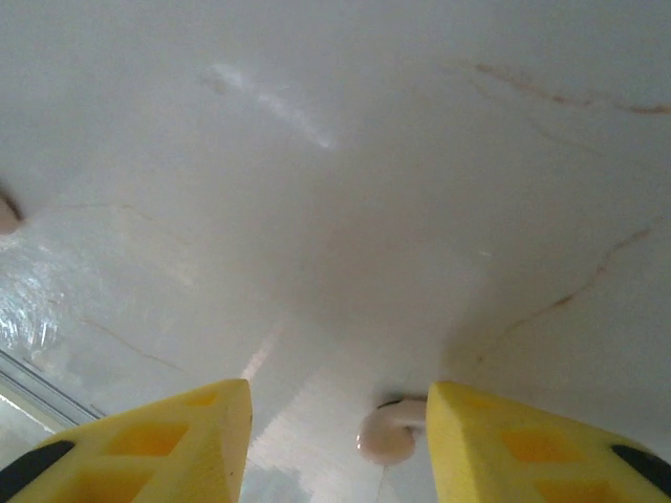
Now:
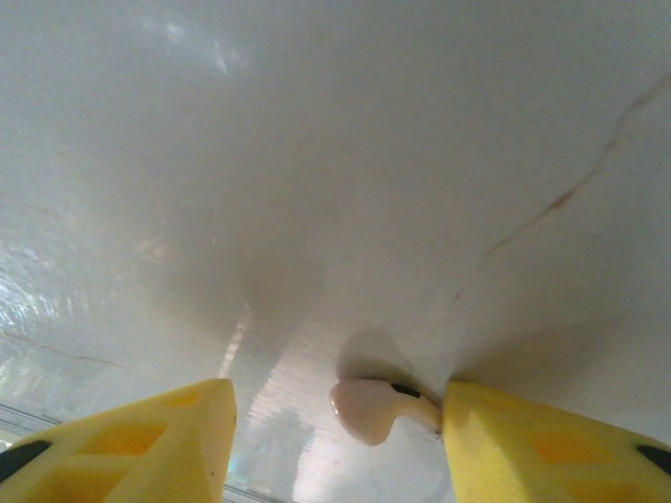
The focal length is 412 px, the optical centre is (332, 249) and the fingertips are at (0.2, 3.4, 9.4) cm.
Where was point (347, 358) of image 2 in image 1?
[374, 392]
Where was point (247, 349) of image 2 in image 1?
[280, 361]
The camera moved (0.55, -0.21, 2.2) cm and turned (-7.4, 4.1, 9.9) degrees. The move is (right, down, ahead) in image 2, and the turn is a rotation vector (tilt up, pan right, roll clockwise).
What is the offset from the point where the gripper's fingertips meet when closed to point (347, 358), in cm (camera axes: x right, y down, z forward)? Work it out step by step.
In image 1: (374, 392)
Lens distortion: small
Corrected for the turn = (374, 392) rotated by (7.4, -4.1, -9.9) degrees = (362, 328)
Parallax in y = 328 - 358 = -30 px
Pixels from centre = 328 - 249 = 79 px
Depth = (focal length * move down - pixels from centre * move ahead) / parallax = (412 * (-0.21) - 79 * 2.2) / (-30) = (-86.52 - 173.8) / (-30) = -260.32 / (-30) = 8.7 cm
Right of the camera = (x - centre x) * depth / focal length = (347 - 332) * 8.7 / 412 = 0.3 cm
Down from the camera = (y - centre y) * depth / focal length = (358 - 249) * 8.7 / 412 = 2.3 cm
Offset = (right, down, depth) - fingertips = (0.3, 2.3, 8.7) - (0.2, 3.4, 9.4) = (0.1, -1.1, -0.7) cm
Between the fingers? maybe
